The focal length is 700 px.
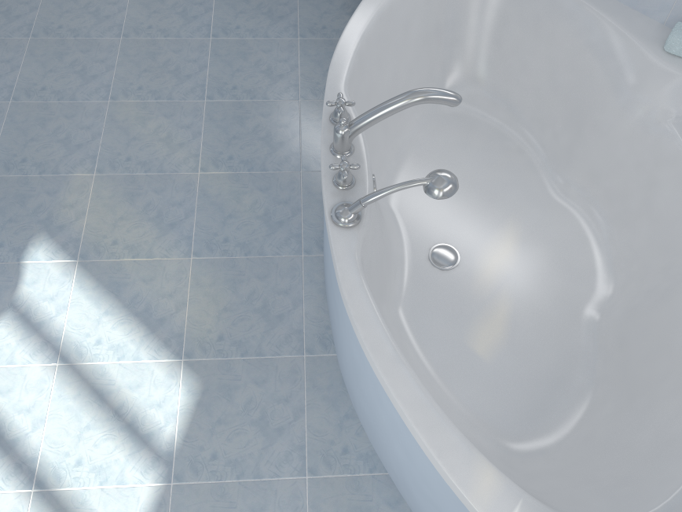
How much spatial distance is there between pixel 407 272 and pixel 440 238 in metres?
0.17

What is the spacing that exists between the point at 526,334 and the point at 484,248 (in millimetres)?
305

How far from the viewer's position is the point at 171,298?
203 cm

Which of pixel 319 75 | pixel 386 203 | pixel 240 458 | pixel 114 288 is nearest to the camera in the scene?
pixel 240 458

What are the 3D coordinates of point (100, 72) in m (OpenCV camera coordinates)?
(-0.87, -0.66, 2.53)

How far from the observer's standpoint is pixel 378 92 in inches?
86.2

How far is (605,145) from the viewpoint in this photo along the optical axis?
2.13 metres

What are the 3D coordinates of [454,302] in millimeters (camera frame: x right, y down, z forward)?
(331, 135, 2022)

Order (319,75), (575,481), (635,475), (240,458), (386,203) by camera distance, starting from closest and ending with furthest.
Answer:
(635,475)
(575,481)
(240,458)
(386,203)
(319,75)

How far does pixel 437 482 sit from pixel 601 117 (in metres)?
1.28

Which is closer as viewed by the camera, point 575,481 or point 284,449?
point 575,481

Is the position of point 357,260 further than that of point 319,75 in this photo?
No

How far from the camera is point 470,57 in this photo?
2409 millimetres

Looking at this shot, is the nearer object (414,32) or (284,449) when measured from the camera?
(284,449)

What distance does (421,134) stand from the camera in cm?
238

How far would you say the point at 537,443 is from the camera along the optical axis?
1.79 meters

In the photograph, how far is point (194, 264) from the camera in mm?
2096

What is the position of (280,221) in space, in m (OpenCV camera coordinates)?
(-0.19, -0.11, 2.19)

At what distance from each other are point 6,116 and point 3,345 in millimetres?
887

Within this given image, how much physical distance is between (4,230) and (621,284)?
186 centimetres

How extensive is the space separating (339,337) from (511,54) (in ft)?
3.92

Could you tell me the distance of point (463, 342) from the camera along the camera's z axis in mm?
1951

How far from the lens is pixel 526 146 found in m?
2.36
